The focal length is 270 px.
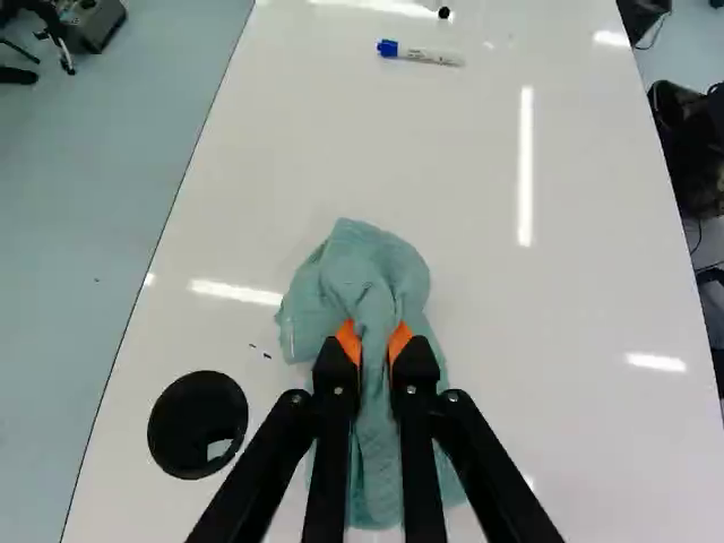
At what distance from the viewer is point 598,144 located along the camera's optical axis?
345mm

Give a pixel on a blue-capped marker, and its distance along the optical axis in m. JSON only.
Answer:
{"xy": [421, 53], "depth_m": 0.379}

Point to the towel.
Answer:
(364, 273)

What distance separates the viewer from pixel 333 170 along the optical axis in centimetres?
32.6

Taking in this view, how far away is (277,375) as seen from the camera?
0.258 metres

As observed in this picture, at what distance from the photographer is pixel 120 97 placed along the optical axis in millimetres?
1336

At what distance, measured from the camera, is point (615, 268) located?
29.4 centimetres

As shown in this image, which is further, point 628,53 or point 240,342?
point 628,53

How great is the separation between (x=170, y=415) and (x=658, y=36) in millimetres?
2838

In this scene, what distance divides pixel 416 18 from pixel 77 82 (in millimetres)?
2031

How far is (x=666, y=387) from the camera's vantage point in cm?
25.9

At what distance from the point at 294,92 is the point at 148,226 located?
113.9 centimetres

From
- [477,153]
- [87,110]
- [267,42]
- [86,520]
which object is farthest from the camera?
[87,110]

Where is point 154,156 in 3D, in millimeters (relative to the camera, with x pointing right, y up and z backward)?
(-1003, 590, -1232)

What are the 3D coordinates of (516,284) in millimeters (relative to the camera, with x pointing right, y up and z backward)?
(155, -1, -287)

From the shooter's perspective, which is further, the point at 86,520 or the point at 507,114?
the point at 507,114

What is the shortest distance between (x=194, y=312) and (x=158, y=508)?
17.0cm

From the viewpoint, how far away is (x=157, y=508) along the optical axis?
22.5 centimetres

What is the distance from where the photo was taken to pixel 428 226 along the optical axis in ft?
1.003
